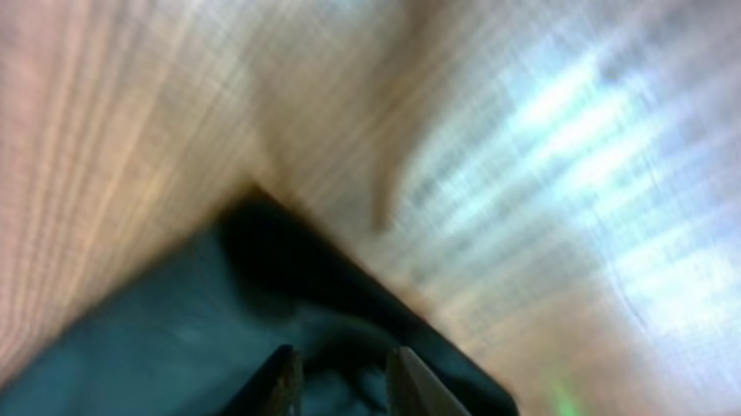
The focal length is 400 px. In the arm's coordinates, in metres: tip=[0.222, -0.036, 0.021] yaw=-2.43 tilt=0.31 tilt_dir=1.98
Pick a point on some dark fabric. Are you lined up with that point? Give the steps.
Dark fabric: at (256, 290)
Spot straight below the gripper: (352, 273)
Offset right in the picture ≈ -0.030 m
Offset up in the picture ≈ -0.012 m
Picture right, in the arm's axes = (cos(yaw), sin(yaw)) = (cos(-2.43), sin(-2.43)) = (-0.757, -0.653)
Picture up, in the arm's axes = (-sin(yaw), cos(yaw)) = (0.653, -0.757)
Move = offset right × picture right + offset up × picture up = -0.030 × (-0.757, -0.653) + (-0.012) × (0.653, -0.757) = (0.015, 0.029) m
Target = tip + move = (0.222, -0.036) + (0.015, 0.029) = (0.237, -0.007) m
Distance to move = √(0.015² + 0.029²) = 0.033 m
Lined up (within 0.02 m)? 0.033 ≥ 0.02, so no
